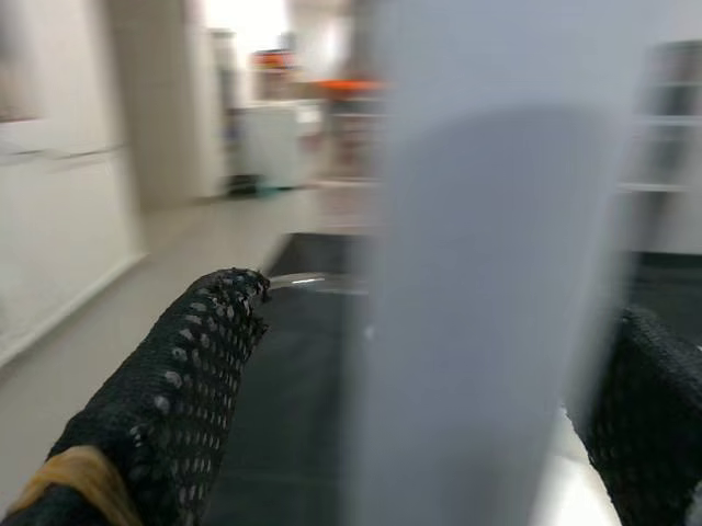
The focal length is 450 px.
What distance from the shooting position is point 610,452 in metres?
0.074

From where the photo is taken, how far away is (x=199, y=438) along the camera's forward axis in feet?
0.206

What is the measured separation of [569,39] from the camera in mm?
39

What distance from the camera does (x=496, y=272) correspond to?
46 mm

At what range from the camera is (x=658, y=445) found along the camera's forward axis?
0.214ft

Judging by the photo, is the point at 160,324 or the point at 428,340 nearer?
the point at 428,340

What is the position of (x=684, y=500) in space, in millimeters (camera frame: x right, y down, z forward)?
(48, 36, 65)

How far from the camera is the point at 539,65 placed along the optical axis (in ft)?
0.132

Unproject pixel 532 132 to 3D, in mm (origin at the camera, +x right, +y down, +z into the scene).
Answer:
(17, -12, 42)

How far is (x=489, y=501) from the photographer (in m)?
0.063

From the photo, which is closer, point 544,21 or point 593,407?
point 544,21

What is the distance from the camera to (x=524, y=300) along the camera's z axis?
47 millimetres

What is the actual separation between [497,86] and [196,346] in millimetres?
55

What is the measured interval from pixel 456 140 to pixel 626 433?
57mm

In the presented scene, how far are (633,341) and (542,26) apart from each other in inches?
1.93

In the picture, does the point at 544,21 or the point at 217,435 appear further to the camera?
the point at 217,435

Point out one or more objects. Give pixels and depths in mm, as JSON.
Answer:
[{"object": "leg", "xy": [495, 275], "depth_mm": 46}]
